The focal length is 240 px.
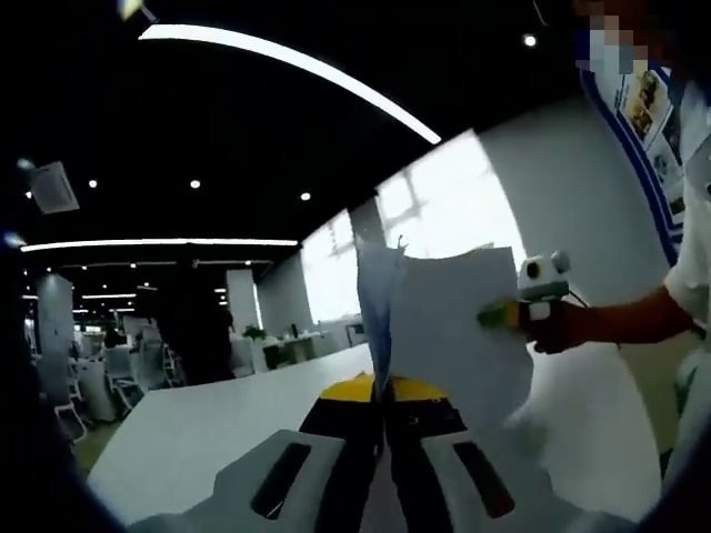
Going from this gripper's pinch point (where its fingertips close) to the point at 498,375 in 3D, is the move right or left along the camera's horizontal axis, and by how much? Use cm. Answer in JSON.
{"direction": "right", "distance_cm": 14.5}

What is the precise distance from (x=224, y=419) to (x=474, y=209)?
2745mm

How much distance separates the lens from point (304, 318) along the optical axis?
5.04 m

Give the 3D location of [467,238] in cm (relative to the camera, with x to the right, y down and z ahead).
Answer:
(103.4, -33.4, 254.1)

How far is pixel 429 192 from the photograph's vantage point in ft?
9.39

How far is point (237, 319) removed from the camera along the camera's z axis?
4.95 meters

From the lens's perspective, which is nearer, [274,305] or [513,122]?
[513,122]

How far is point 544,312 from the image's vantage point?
235 mm

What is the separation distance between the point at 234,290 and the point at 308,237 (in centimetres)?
244.5

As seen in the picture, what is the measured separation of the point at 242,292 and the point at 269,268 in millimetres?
1234

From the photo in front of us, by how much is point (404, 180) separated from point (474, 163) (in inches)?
41.44

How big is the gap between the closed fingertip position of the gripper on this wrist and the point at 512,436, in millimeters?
216

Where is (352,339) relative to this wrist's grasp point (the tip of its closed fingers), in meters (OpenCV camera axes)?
(-0.367, 1.040, 3.296)

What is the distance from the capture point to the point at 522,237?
6.840 feet

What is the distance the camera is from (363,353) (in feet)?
3.31

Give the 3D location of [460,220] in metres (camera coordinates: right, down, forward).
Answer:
(0.977, -0.549, 2.589)

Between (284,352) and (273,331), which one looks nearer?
(284,352)

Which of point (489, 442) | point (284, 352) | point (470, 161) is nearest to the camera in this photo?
point (489, 442)

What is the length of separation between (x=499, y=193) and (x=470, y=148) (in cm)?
69.5

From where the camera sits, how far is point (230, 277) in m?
5.10

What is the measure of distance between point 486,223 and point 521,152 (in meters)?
0.95

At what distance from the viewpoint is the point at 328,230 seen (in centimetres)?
439.0

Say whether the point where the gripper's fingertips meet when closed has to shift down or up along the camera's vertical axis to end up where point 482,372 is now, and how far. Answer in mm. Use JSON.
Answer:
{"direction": "down", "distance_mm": 67}

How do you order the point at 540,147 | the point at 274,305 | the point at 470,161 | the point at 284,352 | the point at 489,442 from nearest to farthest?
1. the point at 489,442
2. the point at 540,147
3. the point at 470,161
4. the point at 284,352
5. the point at 274,305

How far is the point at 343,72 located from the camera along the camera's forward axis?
4.202 feet

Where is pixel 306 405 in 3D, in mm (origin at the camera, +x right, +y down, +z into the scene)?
(-162, 317, 449)
